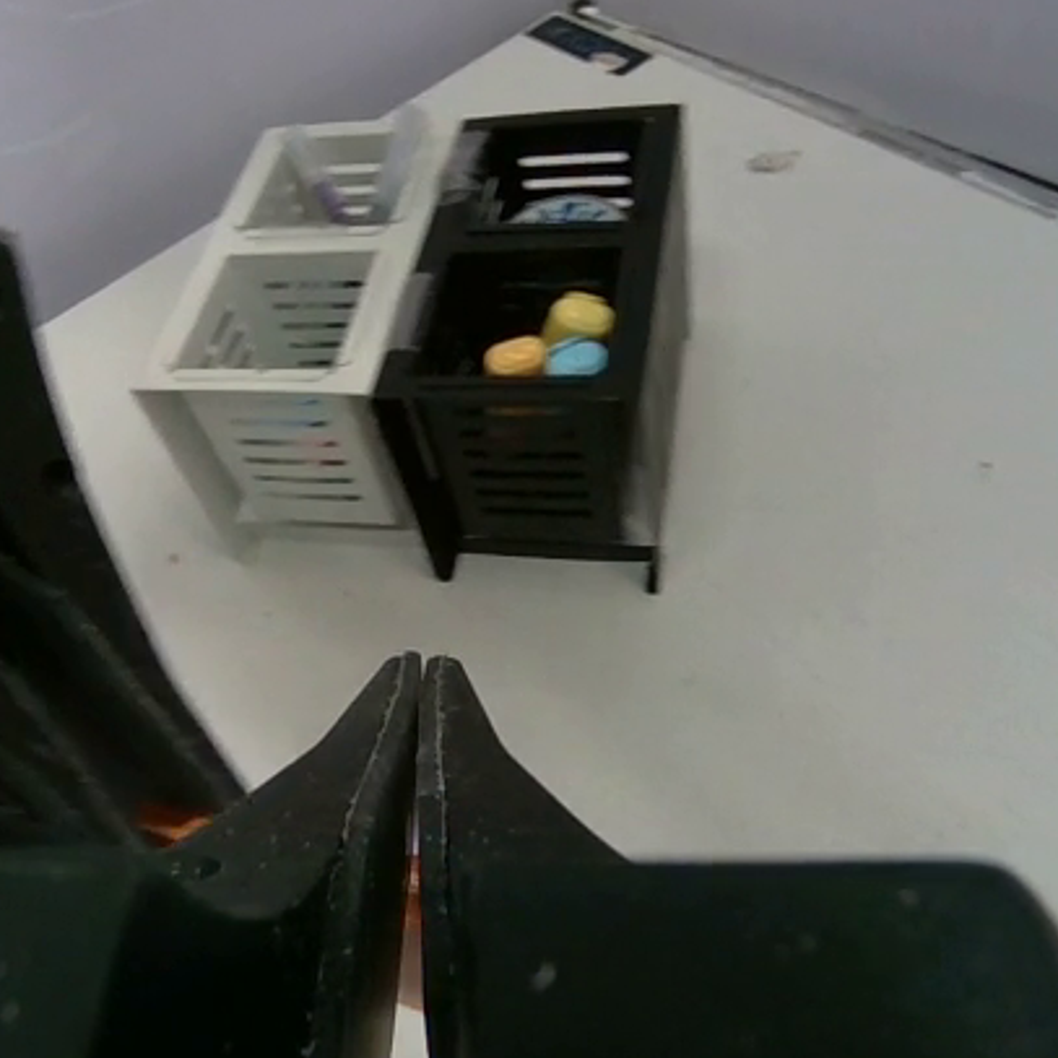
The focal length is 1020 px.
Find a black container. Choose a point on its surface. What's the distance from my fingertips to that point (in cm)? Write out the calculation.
Where the fingertips would meet: at (420, 685), depth ≈ 14.9 cm
Black container: at (518, 466), depth ≈ 43.2 cm
Forward = object depth - fingertip depth = 43.2 - 14.9 = 28.3 cm
Right of the fingertips ≈ 3.0 cm
Down from the fingertips ≈ -6.1 cm
Straight-line distance = √(forward² + right² + down²) = √(28.3² + 3.0² + (-6.1)²) = 29.1 cm
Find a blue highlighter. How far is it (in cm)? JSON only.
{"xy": [575, 360], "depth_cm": 38.7}
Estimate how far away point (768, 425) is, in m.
0.518
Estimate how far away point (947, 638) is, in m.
0.433
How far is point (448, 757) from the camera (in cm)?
10.4
